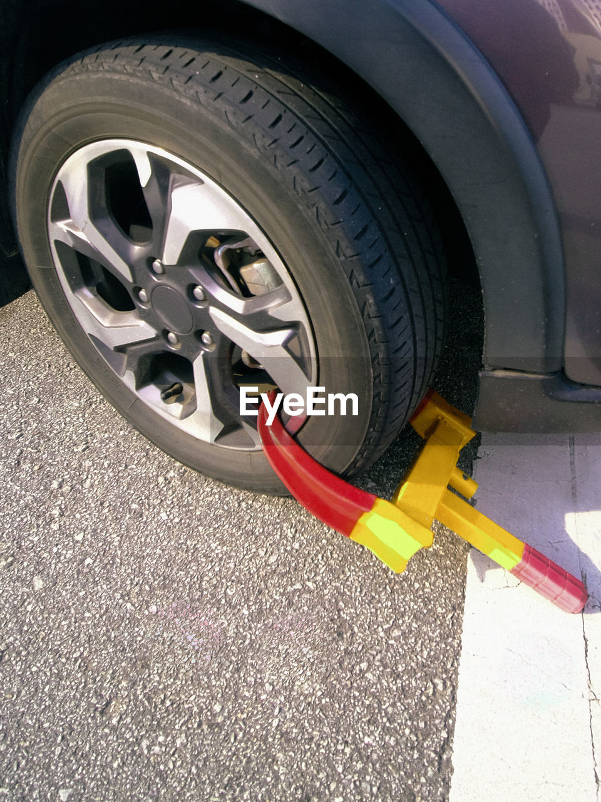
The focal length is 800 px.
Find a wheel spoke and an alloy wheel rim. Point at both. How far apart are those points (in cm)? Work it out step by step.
Wheel spoke: pixel (87, 230), depth ≈ 104.4 cm
Alloy wheel rim: pixel (177, 288), depth ≈ 101.0 cm
Offset in the image plane ≈ 14.6 cm
Depth offset = 104.4 - 101.0 = 3.4 cm
Distance = sqrt(offset in the image plane^2 + depth offset^2) = sqrt(14.6^2 + 3.4^2) = 15.0 cm
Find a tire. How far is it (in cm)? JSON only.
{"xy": [253, 223], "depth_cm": 90.6}
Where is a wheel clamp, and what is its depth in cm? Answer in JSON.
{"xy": [417, 504], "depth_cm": 102.5}
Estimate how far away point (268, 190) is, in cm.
87.0
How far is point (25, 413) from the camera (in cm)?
134.6
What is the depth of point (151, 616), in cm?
105.1
